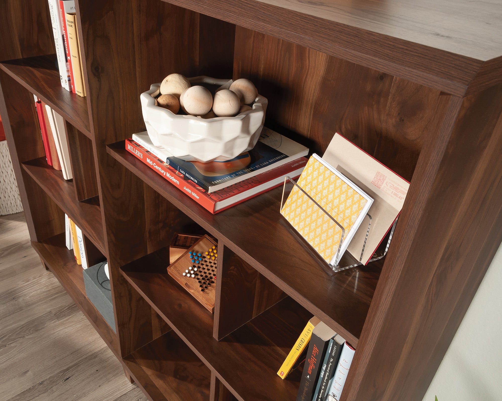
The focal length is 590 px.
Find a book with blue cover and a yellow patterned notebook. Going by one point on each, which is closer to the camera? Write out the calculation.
Book with blue cover: pixel (233, 167), depth ≈ 102.3 cm
Yellow patterned notebook: pixel (331, 202), depth ≈ 87.9 cm
Depths: 87.9 < 102.3
Answer: yellow patterned notebook
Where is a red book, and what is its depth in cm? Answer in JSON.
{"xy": [225, 193], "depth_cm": 97.5}
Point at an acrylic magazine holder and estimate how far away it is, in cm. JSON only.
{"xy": [347, 254], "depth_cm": 90.7}
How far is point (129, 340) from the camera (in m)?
1.451
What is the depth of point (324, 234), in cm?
88.3
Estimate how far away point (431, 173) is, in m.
0.664
